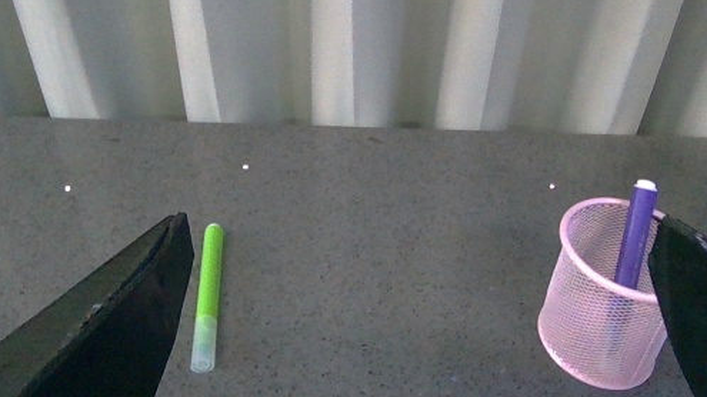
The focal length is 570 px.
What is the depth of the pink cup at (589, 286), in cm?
38.7
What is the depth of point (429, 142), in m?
0.639
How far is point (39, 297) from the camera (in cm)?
42.9
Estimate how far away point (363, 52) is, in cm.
60.4
